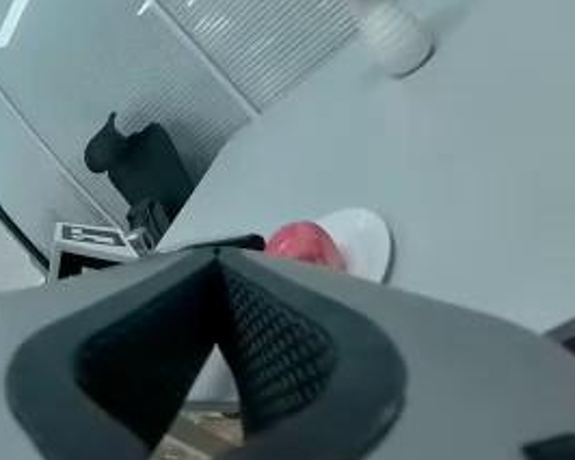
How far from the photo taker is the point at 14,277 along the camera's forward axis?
1322mm

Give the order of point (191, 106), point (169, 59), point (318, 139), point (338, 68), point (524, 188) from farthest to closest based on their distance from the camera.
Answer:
point (191, 106), point (169, 59), point (338, 68), point (318, 139), point (524, 188)

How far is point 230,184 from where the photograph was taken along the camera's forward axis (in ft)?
2.627

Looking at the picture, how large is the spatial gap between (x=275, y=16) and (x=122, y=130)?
0.904 meters

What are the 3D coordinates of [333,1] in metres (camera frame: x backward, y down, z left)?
(-0.891, -0.723, -0.183)

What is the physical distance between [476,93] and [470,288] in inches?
9.42

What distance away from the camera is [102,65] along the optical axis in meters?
1.141

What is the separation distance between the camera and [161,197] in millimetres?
1338

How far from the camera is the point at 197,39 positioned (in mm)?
1025

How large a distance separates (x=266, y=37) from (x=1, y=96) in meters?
1.610

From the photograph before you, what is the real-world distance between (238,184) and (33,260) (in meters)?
1.258

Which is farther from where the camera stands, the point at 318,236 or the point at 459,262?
the point at 318,236

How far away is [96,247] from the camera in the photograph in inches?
8.78

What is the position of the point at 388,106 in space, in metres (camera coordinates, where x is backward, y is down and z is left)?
(-0.488, -0.182, -0.164)

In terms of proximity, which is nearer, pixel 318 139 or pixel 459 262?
pixel 459 262

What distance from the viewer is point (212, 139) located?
131.5 cm

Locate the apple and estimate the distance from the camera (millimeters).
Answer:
(301, 242), 304 millimeters

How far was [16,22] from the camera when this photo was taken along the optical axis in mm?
1026
